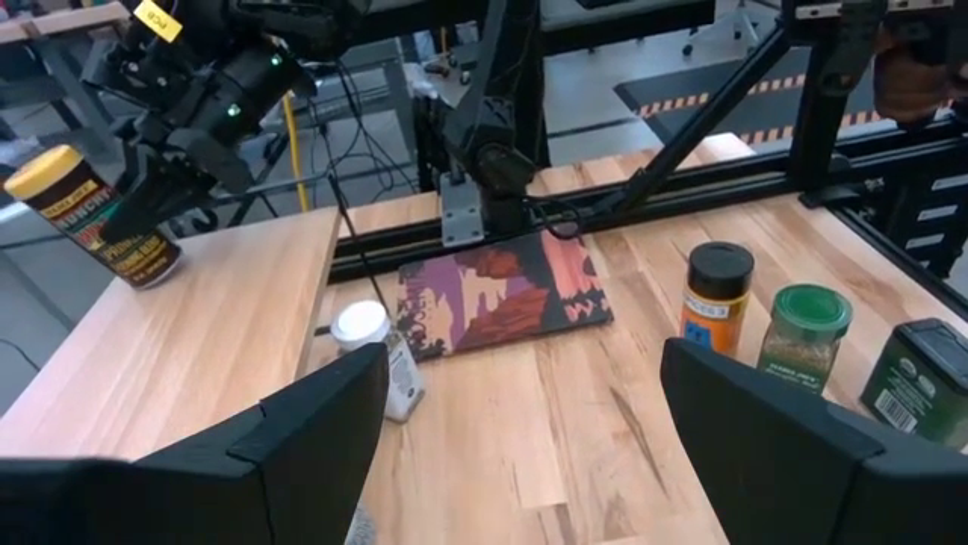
Determine the left-right offset of the green jar at (811, 309) from the fingertips. Reply in plain English.
Answer: The side-to-side move that centers the gripper on the green jar at (811, 309) is 197 millimeters right.
What is the depth value of the green jar at (811, 309)? Reply in plain English.
Answer: The camera's distance to the green jar at (811, 309) comes out to 313 millimeters.
